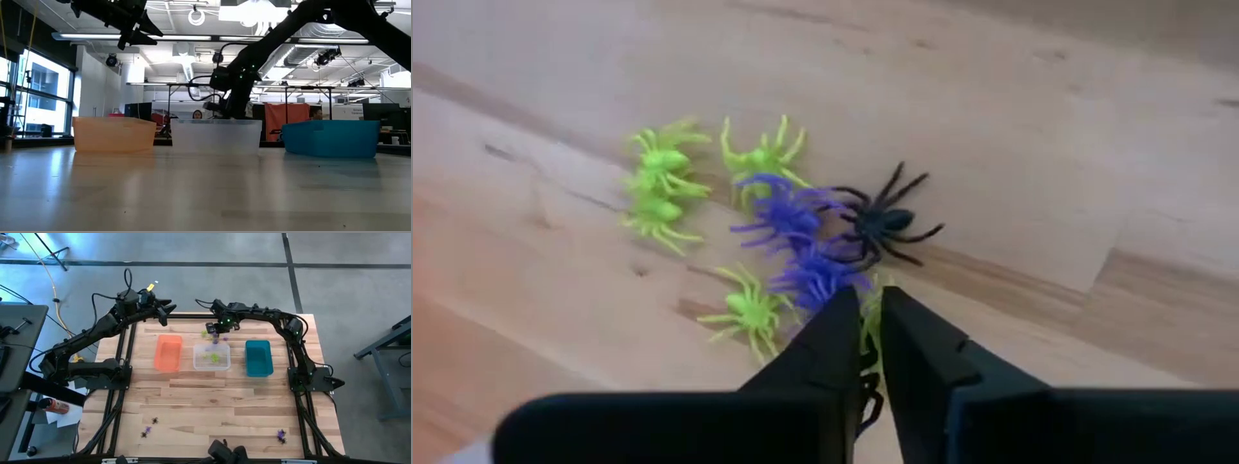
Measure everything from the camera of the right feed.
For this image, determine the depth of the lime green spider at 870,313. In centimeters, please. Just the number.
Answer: 12
